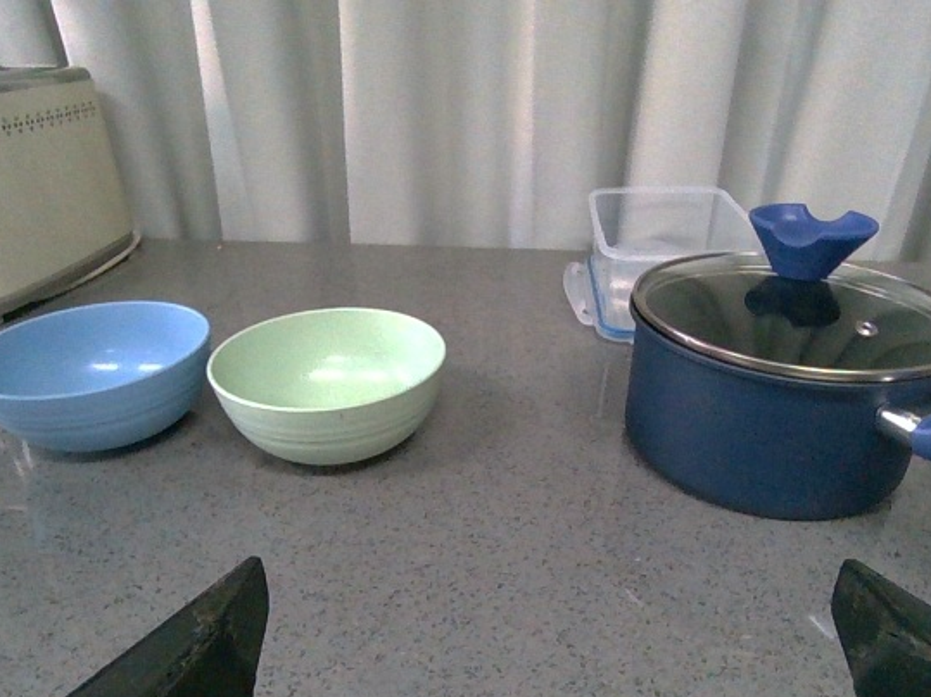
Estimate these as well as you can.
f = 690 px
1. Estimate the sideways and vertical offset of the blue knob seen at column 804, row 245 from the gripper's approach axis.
Go 14.8 cm right and 2.2 cm down.
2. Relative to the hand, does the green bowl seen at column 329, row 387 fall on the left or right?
I'm going with left.
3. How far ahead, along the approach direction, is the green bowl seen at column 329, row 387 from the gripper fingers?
Around 32.5 cm forward.
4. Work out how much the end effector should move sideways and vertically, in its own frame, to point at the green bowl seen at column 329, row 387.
Move 10.8 cm left and 13.6 cm down.
